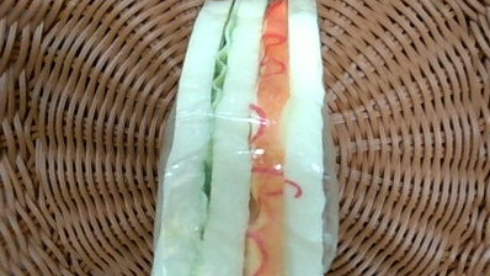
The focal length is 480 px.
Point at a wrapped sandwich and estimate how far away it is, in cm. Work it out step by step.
Location: (239, 228)
Opposite edges: (157, 212), (336, 231)
Span in pixels = √((336 − 157)² + (231 − 212)²) = 180 px
True span ≈ 5.4 cm
Distance from the camera = focal length × true span / span in pixels = 480 × 5.4 / 180 = 14.4 cm
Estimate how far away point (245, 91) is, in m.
0.158
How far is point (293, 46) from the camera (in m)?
0.167
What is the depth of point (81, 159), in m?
0.228
